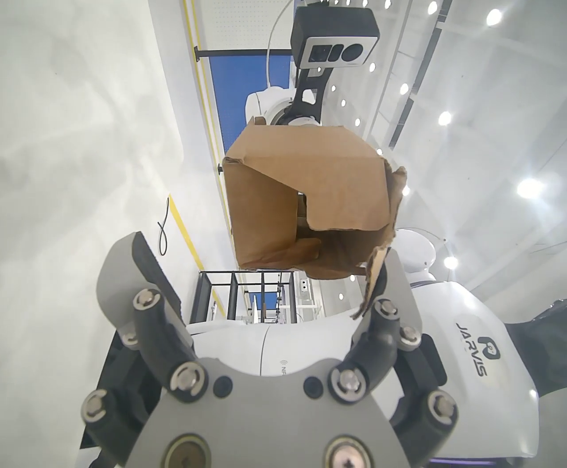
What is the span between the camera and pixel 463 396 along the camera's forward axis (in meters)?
0.245

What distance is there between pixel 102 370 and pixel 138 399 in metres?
0.278

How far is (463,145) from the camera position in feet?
11.741

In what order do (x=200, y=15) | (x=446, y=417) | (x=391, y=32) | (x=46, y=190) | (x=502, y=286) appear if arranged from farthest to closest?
(x=391, y=32) > (x=502, y=286) > (x=200, y=15) > (x=46, y=190) > (x=446, y=417)

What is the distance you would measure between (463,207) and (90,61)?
5136 millimetres

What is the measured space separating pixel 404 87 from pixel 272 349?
6154 millimetres

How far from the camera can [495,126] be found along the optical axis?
120.14 inches

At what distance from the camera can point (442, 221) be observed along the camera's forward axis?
13.493ft

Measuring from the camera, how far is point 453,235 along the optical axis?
395.9cm

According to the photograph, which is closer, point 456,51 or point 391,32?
point 456,51

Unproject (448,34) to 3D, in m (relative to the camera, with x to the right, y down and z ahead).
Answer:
(3.241, -3.696, 3.398)

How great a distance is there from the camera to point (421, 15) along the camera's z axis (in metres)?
3.724

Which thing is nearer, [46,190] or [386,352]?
[386,352]

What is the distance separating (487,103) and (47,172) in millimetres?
5176

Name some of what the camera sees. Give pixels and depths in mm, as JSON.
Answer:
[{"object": "carton", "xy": [310, 176], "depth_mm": 99}]

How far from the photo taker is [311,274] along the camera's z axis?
136 millimetres

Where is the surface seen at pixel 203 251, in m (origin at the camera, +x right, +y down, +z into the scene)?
(-0.816, 0.158, 2.567)

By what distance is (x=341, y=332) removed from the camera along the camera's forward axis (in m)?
0.375
